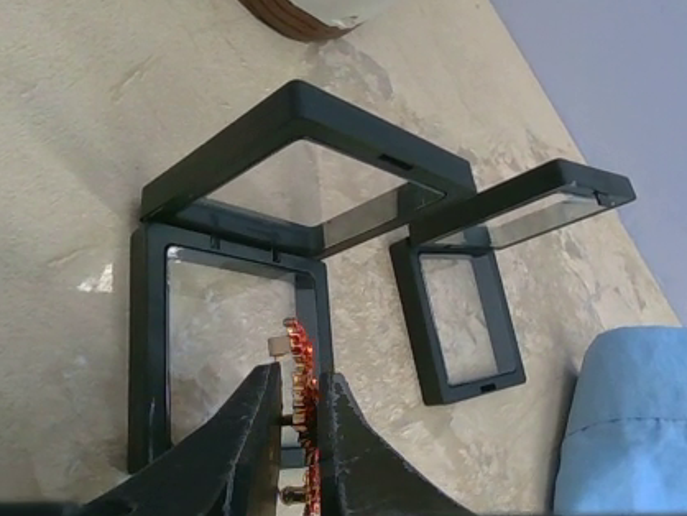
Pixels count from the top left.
Input: Going by depth from the camera, is the point at (94, 184) the nearer one relative to the point at (566, 347)? Reply YES or NO.
Output: YES
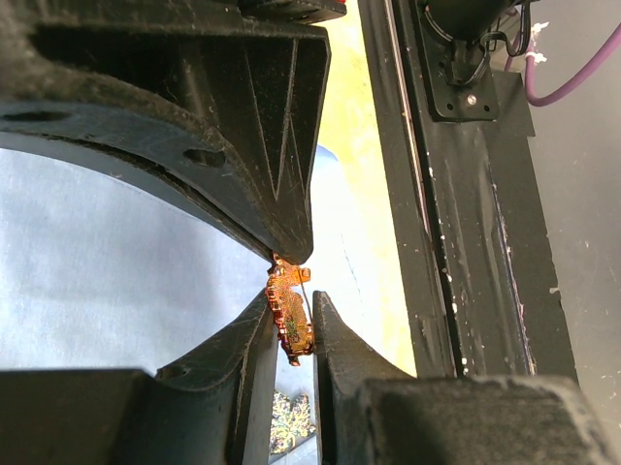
Input: Going by depth from the camera, is the point at (116, 261) the nearer one relative to the point at (366, 181)? Reply YES or NO.
Output: YES
